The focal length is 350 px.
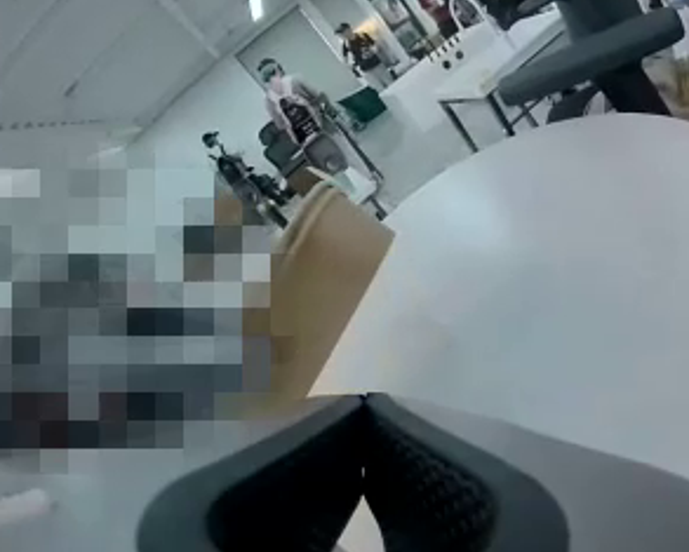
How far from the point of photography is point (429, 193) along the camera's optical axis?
500 millimetres

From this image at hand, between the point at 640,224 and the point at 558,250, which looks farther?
the point at 558,250

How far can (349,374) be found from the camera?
14.10 inches

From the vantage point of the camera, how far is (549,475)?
0.166 metres

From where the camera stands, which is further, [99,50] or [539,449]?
[99,50]

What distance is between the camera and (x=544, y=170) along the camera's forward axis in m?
0.350

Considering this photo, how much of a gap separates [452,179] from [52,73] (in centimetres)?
369.8

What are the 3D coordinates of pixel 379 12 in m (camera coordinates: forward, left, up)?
(4.202, -0.458, 3.714)

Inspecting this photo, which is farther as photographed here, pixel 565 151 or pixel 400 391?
pixel 565 151

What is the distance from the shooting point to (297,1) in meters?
4.186

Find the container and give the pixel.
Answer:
(320,259)

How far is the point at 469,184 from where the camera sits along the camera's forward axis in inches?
17.35

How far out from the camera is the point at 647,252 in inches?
8.16

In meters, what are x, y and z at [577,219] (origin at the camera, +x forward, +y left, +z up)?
(0.276, -0.207, 0.046)

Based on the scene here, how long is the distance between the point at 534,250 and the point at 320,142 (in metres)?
2.833

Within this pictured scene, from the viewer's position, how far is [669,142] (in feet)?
0.783

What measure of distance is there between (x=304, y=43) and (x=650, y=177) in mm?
5181

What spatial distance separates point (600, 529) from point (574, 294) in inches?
6.24
